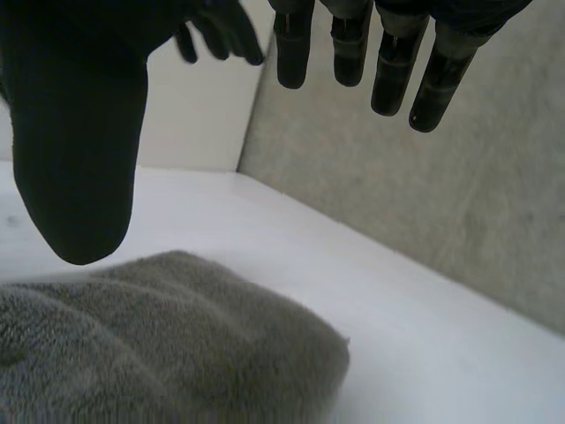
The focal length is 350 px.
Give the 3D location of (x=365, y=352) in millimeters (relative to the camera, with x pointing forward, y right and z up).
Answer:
(349, 86, -144)

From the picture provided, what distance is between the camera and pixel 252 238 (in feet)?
1.81

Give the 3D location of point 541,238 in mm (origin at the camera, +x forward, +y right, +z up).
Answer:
(534, 407, -46)

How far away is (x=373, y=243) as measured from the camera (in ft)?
2.29

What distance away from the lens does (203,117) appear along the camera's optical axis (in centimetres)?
82.4

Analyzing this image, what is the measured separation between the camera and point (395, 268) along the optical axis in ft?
1.97

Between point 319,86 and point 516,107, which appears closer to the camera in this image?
point 516,107

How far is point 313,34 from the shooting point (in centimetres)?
79.6

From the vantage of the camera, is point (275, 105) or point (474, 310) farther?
point (275, 105)

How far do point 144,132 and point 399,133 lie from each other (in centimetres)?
52.1

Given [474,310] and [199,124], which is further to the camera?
[199,124]

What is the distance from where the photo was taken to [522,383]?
37.3 cm

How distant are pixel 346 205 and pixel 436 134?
22.8cm

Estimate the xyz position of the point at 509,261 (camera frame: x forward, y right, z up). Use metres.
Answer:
(0.563, 0.376, -0.086)

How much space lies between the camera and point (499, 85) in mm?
563

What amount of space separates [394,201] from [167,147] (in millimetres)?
503

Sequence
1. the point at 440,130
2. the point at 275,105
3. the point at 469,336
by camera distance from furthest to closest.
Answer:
the point at 275,105 > the point at 440,130 > the point at 469,336

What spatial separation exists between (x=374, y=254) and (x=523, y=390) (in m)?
0.31

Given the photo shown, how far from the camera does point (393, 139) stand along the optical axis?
68.4 centimetres

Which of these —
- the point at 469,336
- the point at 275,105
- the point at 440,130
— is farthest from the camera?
the point at 275,105

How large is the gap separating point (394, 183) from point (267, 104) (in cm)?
40.0

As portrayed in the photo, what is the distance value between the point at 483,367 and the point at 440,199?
0.32m

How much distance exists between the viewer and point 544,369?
0.41m
